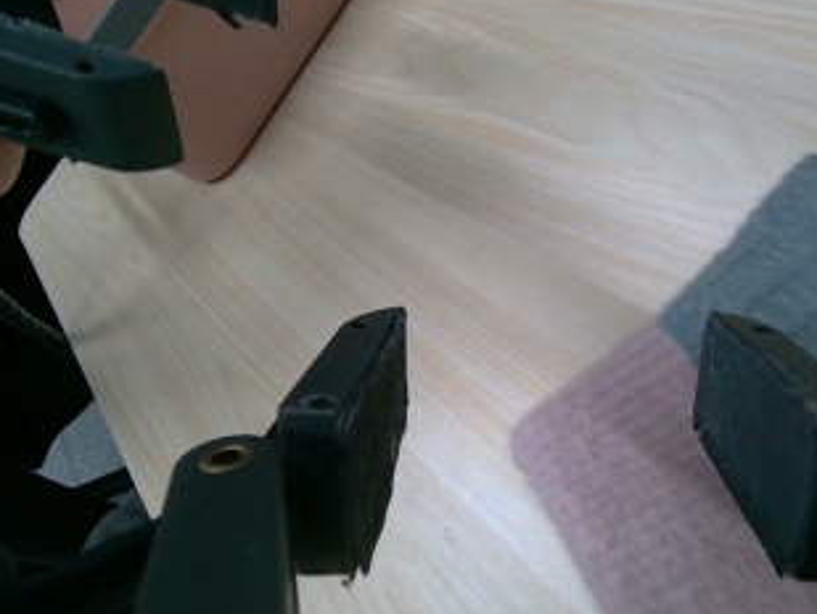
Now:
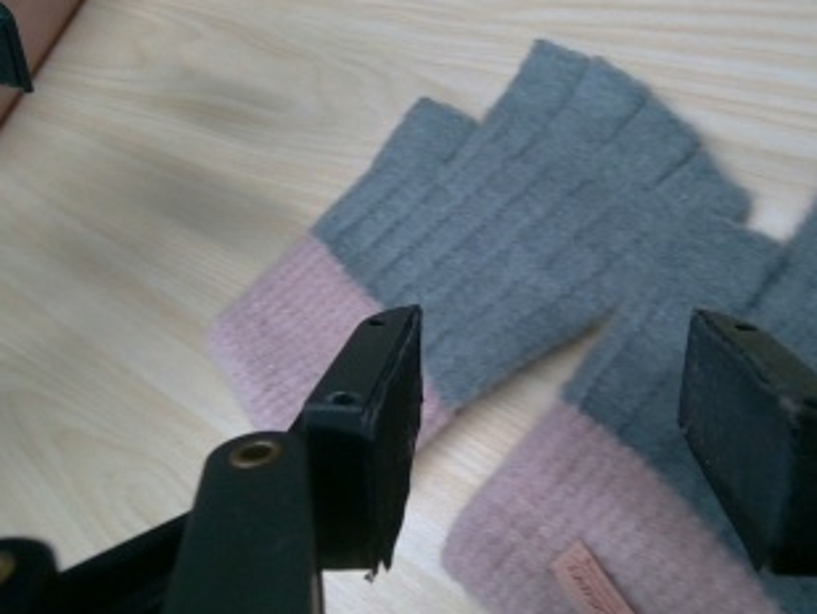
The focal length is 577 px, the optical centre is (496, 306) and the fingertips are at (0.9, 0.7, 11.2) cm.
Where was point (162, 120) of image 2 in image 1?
[432, 138]
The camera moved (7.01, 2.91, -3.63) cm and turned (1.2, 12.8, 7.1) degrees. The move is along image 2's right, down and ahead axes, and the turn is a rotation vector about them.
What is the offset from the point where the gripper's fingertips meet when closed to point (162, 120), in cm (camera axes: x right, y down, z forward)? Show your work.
Same point in image 1: (432, 138)
Lens distortion: small
Without the rotation = (432, 138) rotated by (-1.2, -12.8, -7.1) degrees = (276, 160)
Parallax in x = 276 - 162 = 114 px
Pixels from centre = 276 - 496 = -220 px
Depth = (focal length * move right - pixels from centre * move ahead) / parallax = (577 * 7.01 - (-220) * (-3.63)) / 114 = (4044.77 - 798.6) / 114 = 3246.17 / 114 = 28.5 cm
Right of the camera ≈ -16.7 cm
Down from the camera ≈ -9.3 cm
Offset = (right, down, depth) - fingertips = (-16.7, -9.3, 28.5) - (0.9, 0.7, 11.2) = (-17.6, -10.0, 17.3) cm
Is that point where the fingertips would close? no
